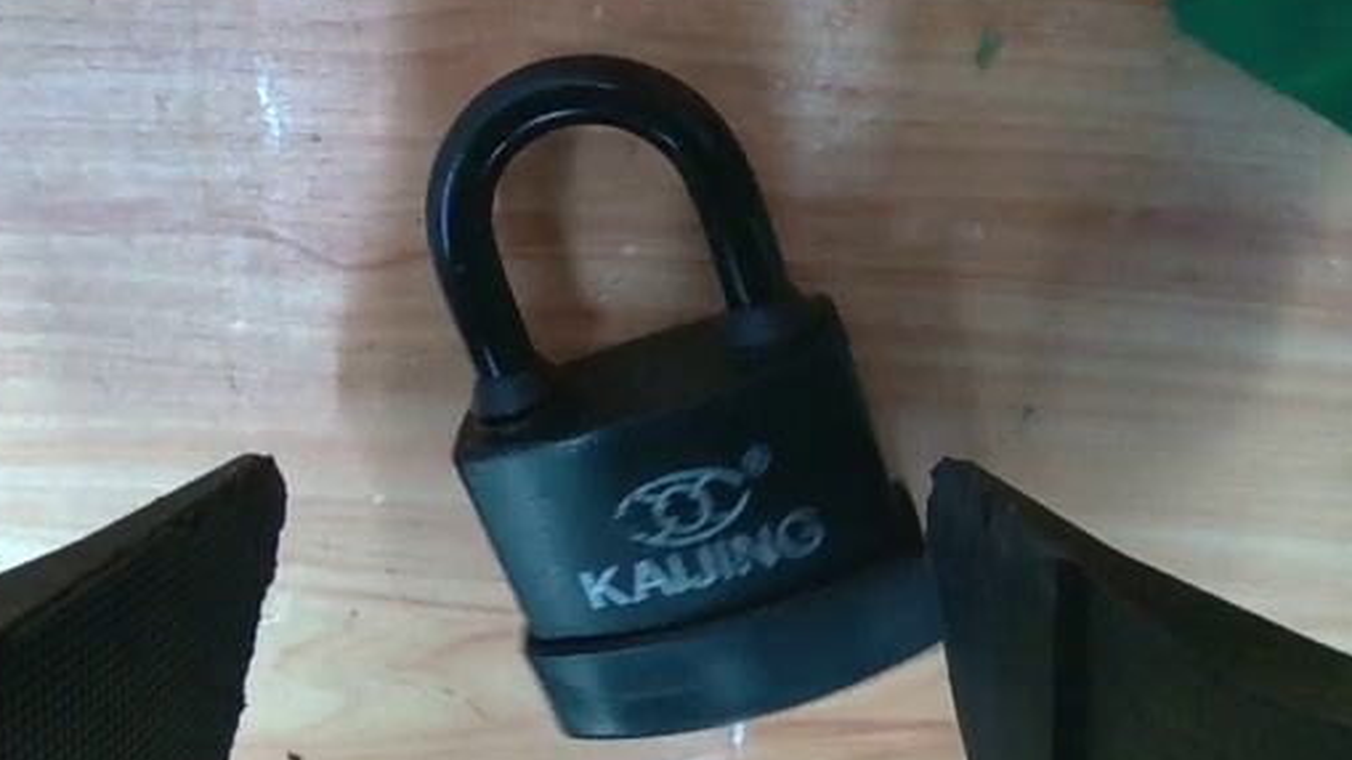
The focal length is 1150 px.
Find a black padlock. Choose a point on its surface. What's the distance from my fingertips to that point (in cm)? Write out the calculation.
Where the fingertips would meet: at (605, 490), depth ≈ 14.9 cm
Black padlock: at (697, 511), depth ≈ 13.8 cm
Ahead = object depth − fingertip depth = 13.8 − 14.9 = -1.1 cm
Right of the fingertips ≈ 1.1 cm
Down from the fingertips ≈ 0.1 cm
Distance = √(ahead² + right² + down²) = √((-1.1)² + 1.1² + 0.1²) = 1.6 cm
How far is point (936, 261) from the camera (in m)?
0.155
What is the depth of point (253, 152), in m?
0.149
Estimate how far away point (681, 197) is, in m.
0.151
